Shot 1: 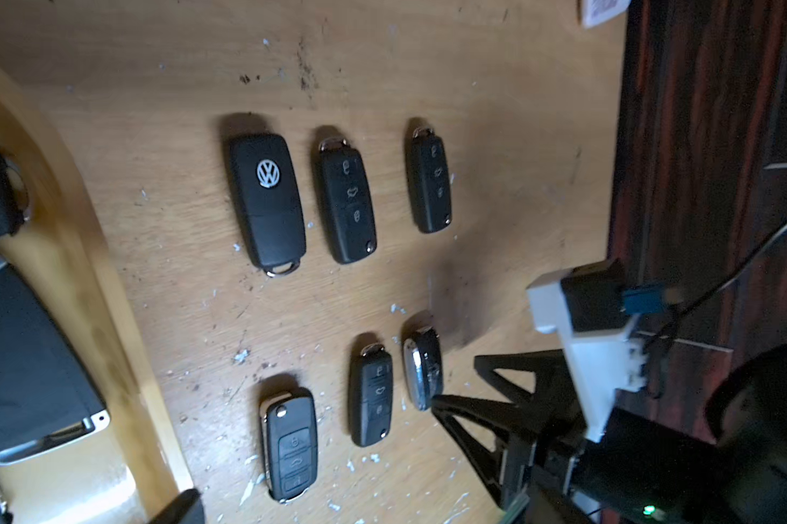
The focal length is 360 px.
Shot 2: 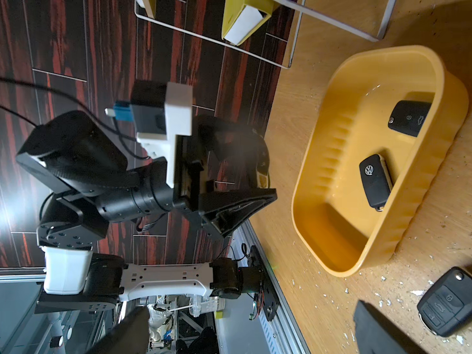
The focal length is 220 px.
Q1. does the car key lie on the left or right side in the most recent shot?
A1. right

